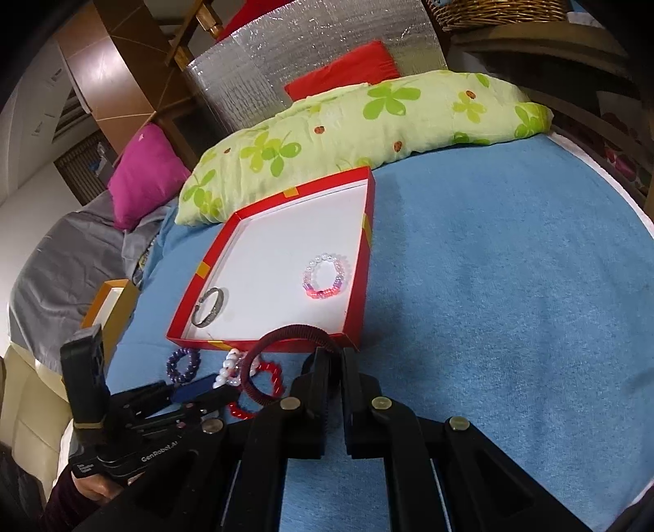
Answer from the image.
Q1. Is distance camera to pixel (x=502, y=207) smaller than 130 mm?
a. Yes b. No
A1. b.

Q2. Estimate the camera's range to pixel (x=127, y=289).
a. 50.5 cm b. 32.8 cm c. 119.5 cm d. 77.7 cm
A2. a.

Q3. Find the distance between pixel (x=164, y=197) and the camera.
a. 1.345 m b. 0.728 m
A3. b.

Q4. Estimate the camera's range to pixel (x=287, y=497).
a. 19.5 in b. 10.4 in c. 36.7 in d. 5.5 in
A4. d.

